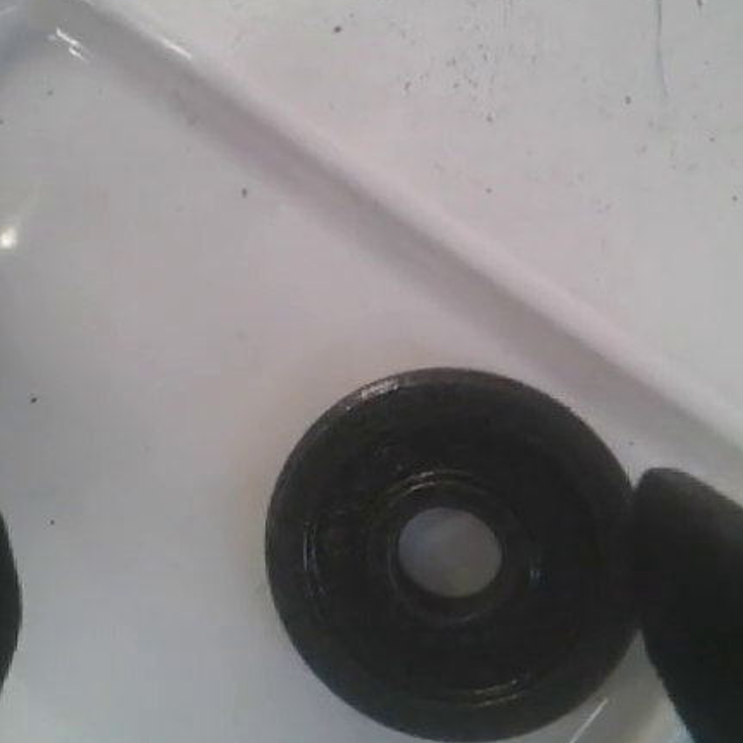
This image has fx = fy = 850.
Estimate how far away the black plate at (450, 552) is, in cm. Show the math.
Physical size ~ 8.6 cm
Opposite edges: (449, 369), (449, 740)
Apparent size = 740 - 369 = 371 px
Distance from the camera = focal length * physical size / apparent size = 850 * 8.6 / 371 = 19.7 cm
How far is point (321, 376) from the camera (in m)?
0.218
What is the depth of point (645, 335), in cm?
20.1
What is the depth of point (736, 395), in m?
0.197
